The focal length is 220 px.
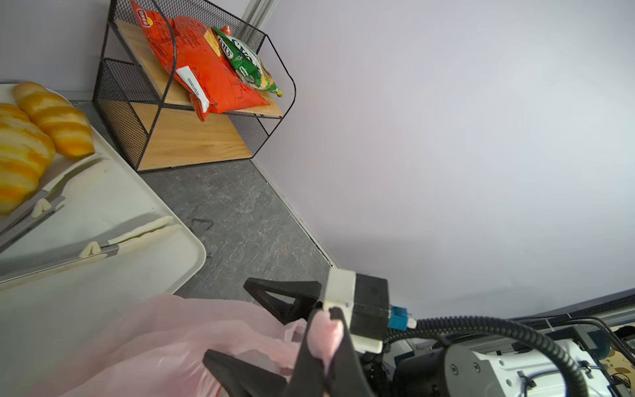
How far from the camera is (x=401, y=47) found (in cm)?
49.0

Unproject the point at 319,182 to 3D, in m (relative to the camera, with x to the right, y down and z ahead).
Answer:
(-0.004, -0.036, 0.658)

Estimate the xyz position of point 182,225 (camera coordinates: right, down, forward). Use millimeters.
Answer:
(-249, 51, 401)

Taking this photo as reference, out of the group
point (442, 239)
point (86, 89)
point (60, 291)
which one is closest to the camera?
point (60, 291)

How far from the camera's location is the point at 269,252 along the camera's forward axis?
1.718ft

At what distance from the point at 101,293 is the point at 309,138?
1.643 feet

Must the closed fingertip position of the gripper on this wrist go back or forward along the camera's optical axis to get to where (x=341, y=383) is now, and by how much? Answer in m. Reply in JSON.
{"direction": "back", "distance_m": 0.035}

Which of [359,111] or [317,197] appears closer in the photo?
[359,111]

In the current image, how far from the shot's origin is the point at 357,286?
0.16 metres

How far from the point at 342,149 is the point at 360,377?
22.42 inches

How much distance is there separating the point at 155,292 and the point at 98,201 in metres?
0.16

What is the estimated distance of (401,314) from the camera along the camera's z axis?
0.520 ft

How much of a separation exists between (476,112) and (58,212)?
29.10 inches

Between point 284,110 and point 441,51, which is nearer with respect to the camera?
point 441,51

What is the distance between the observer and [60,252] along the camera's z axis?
0.28 meters

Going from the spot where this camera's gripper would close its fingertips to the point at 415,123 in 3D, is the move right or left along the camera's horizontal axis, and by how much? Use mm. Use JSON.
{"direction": "right", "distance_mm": 223}

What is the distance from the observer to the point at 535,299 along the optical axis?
557mm

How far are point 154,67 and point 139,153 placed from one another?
134 mm

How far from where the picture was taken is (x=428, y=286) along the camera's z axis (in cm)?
64.6

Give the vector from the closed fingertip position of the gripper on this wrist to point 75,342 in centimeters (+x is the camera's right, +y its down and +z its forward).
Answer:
(-28.5, 10.8, 16.4)

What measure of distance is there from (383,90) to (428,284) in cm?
51.4

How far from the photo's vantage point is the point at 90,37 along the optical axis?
0.38m

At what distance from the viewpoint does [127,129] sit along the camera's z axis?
0.38 m

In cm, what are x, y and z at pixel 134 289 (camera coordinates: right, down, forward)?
(-26.8, 12.6, 31.8)

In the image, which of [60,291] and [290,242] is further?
[290,242]

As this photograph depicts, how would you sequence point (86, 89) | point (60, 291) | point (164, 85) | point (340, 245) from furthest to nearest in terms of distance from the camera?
point (340, 245), point (86, 89), point (164, 85), point (60, 291)

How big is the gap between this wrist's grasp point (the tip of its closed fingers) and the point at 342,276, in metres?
0.07
